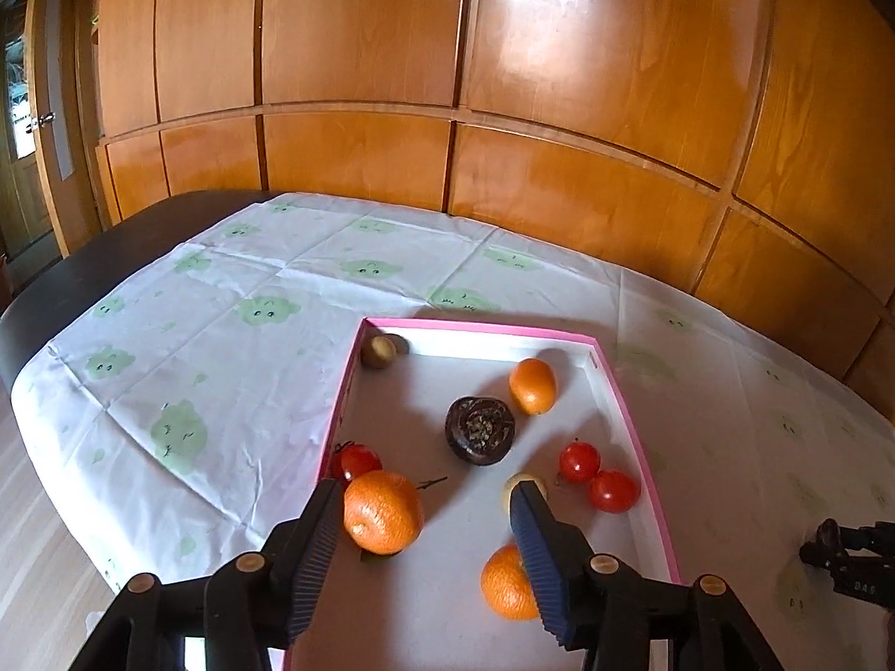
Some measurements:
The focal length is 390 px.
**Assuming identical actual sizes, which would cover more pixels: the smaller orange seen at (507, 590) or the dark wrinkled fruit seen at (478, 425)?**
the smaller orange

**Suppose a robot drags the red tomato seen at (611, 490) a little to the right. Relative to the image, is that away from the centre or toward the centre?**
away from the centre

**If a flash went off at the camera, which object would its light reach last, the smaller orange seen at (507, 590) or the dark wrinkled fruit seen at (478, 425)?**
the dark wrinkled fruit

